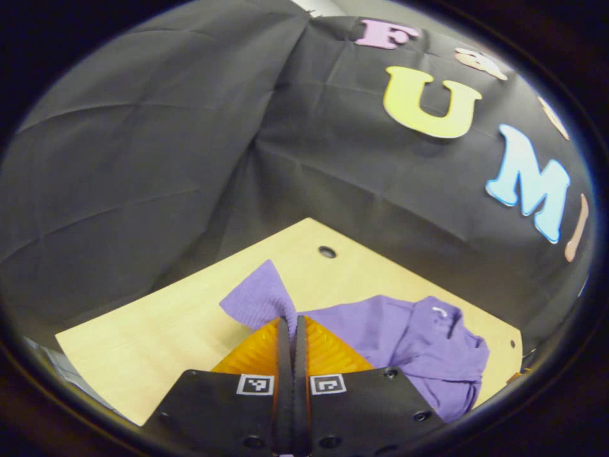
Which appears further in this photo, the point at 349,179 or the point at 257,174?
the point at 257,174

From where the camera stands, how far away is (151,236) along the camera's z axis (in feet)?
2.150

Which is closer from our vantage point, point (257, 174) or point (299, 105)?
point (299, 105)

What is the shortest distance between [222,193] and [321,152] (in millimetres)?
521

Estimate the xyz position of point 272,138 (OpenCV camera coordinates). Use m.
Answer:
(-0.137, -0.462, 0.820)

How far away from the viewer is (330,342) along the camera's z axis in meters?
0.094

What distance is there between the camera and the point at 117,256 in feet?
1.722

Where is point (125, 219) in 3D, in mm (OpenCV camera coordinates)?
(-636, -41, 517)

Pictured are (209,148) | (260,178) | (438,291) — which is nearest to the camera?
(438,291)

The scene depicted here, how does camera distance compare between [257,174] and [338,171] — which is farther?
[257,174]

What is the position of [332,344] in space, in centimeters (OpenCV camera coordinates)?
(1.6, 7.0, 9.1)

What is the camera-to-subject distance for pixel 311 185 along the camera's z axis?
794 mm

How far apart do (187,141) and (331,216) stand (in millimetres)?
647

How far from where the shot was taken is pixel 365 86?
0.561 m

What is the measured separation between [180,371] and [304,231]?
586mm

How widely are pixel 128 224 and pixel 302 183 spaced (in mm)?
717

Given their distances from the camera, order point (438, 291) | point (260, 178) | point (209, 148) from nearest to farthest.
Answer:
point (438, 291), point (209, 148), point (260, 178)

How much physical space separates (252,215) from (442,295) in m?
0.944

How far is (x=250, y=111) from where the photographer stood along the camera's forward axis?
756mm

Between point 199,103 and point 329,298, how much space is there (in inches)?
32.64

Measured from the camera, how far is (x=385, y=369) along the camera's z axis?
0.187 ft

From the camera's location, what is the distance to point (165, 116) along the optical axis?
1.500ft

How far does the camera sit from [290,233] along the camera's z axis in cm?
64.6
